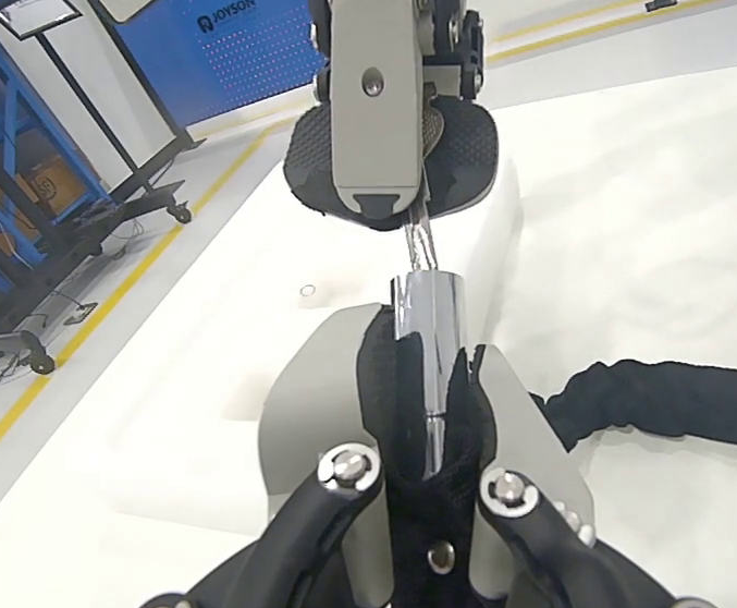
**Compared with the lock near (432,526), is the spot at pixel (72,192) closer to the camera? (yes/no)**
No.

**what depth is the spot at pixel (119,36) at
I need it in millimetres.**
About 3453 millimetres.

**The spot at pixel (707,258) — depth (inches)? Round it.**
About 12 inches.

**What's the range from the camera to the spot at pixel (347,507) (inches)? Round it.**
About 3 inches.

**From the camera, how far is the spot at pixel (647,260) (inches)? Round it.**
About 12 inches.

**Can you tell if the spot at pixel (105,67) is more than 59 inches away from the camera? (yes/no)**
Yes.

